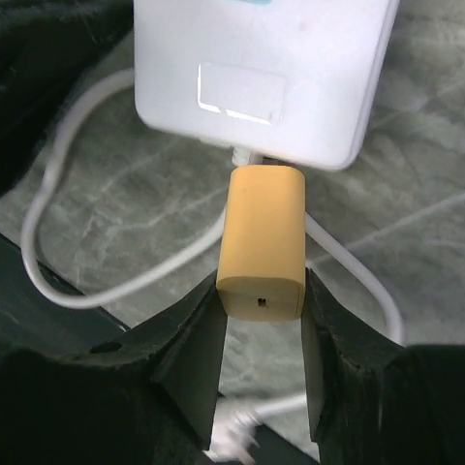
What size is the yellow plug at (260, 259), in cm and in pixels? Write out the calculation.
Actual size ~ 5.5 cm
Edges: (260, 165), (260, 321)
Size in pixels = 321 - 165 = 156 px
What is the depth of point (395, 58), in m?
0.134
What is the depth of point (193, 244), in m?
0.199
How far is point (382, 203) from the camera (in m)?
0.160
